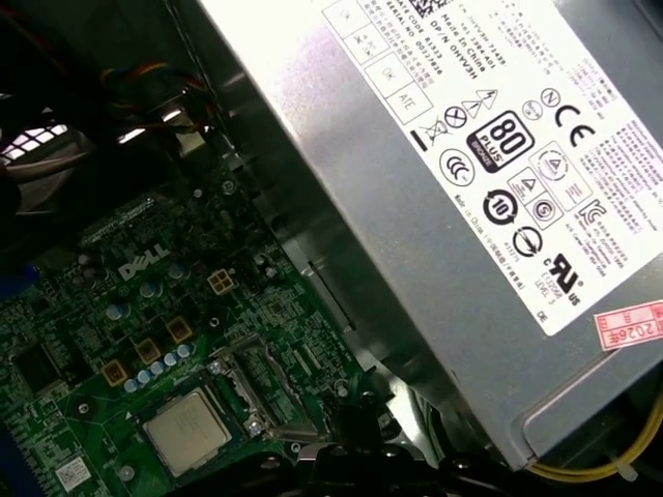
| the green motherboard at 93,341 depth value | 20 centimetres |
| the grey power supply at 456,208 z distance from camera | 8 centimetres |
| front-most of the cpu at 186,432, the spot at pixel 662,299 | the spot at pixel 662,299 |
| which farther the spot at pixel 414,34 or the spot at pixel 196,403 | the spot at pixel 196,403 |
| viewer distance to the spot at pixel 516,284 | 8 centimetres |
